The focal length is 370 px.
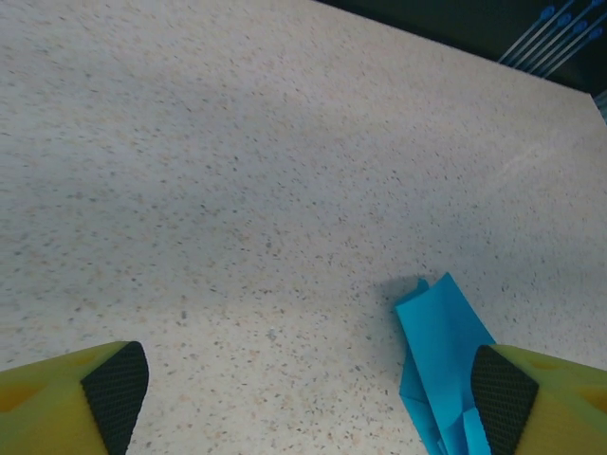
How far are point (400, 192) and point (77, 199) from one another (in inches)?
11.40

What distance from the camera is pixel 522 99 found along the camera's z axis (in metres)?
0.578

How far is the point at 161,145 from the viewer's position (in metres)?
0.303

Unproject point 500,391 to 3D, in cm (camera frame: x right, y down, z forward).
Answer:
(4.4, 3.6, 8.1)

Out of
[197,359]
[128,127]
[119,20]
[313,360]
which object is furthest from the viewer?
[119,20]

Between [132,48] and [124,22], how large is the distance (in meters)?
0.034

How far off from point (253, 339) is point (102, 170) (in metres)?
0.169

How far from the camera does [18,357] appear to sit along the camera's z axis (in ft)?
0.687

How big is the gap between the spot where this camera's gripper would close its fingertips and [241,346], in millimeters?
178

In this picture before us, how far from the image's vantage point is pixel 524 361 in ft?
0.253

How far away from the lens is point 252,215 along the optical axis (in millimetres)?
307

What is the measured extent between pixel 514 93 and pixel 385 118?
0.963ft

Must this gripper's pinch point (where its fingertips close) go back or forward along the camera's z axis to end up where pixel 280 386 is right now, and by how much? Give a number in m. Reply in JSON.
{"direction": "forward", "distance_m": 0.163}

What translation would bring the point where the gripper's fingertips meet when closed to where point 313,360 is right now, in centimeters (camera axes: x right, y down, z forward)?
(0.6, 6.5, 18.0)

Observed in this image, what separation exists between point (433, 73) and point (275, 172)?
31.7 cm

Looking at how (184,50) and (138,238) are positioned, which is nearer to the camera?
(138,238)

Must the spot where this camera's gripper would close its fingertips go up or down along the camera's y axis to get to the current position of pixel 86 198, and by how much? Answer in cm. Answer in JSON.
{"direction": "up", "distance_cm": 5.5}

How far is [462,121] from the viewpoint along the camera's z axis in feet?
1.592

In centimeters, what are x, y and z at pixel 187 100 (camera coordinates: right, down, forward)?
(-10.5, -11.5, 33.3)

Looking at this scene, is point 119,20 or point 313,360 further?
point 119,20

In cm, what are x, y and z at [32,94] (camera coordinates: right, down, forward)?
(-20.8, -10.2, 28.0)

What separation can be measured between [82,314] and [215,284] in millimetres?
86

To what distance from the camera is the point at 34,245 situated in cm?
23.7

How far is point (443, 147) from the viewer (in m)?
0.445

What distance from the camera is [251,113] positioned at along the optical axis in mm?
354

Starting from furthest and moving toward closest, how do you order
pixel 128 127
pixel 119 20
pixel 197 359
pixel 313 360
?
pixel 119 20
pixel 128 127
pixel 313 360
pixel 197 359

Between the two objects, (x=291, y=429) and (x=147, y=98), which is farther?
(x=147, y=98)
